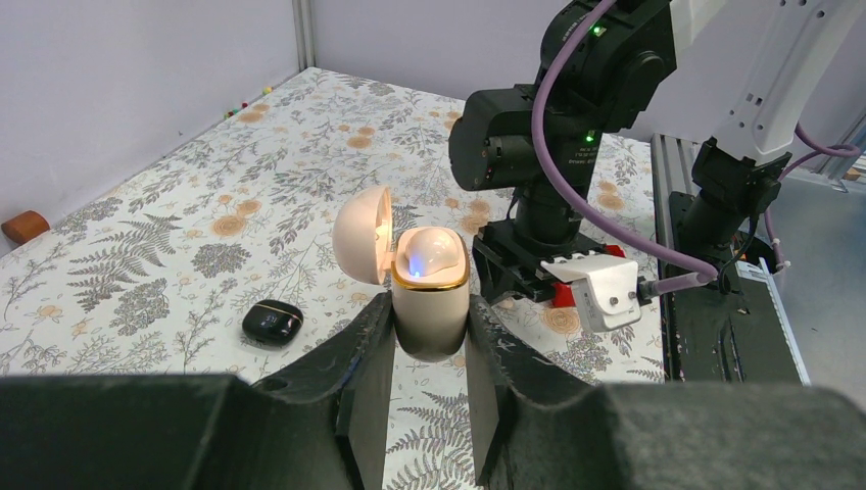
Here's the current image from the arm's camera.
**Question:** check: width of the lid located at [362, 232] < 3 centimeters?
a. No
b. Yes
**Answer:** b.

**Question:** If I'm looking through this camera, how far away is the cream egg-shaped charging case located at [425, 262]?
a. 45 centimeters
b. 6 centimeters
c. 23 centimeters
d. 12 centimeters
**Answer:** d.

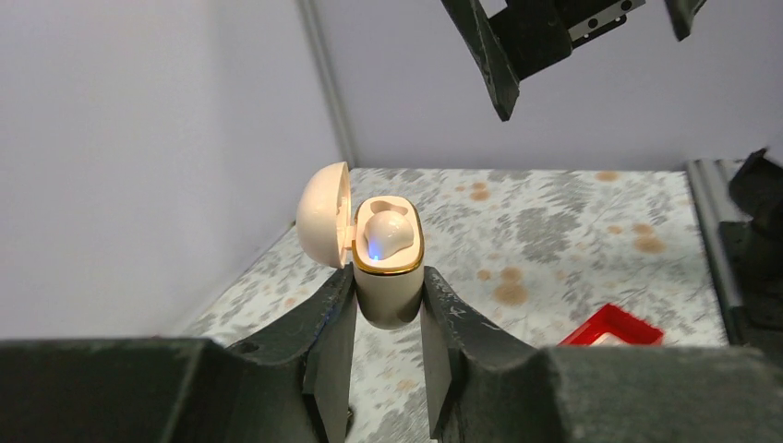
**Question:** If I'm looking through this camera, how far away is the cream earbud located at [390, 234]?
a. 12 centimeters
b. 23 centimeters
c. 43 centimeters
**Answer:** a.

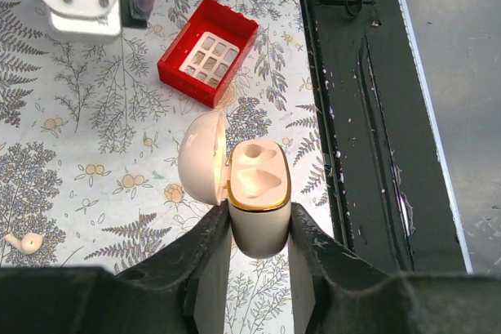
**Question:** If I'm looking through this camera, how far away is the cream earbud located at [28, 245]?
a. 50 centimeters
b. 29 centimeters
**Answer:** b.

